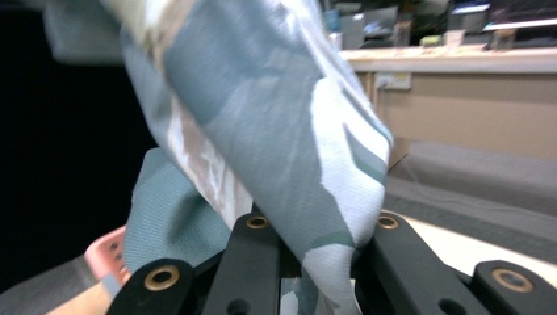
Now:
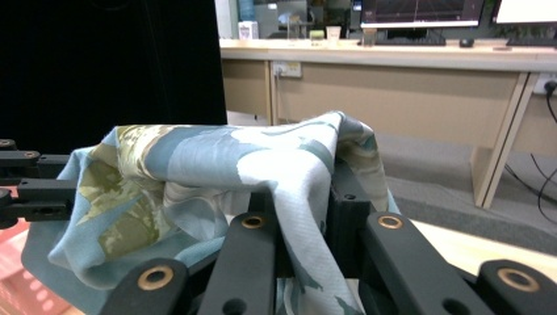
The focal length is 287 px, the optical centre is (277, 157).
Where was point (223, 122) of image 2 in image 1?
hidden
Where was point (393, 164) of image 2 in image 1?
[521, 191]
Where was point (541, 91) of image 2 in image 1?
out of view
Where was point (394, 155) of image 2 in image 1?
[522, 181]
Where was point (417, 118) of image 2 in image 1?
out of view
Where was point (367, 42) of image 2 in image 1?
[500, 46]
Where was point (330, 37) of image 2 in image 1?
[449, 43]
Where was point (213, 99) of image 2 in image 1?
hidden
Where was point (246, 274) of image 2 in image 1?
on the gripper
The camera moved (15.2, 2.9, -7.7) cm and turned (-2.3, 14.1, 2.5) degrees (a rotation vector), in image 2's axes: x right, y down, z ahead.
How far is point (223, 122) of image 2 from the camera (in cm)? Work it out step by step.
Match in image 1: hidden, so can't triangulate
Estimated depth ≈ 153.8 cm
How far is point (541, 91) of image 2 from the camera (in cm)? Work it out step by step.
Match in image 1: out of view, so can't triangulate
Estimated depth ≈ 115.2 cm
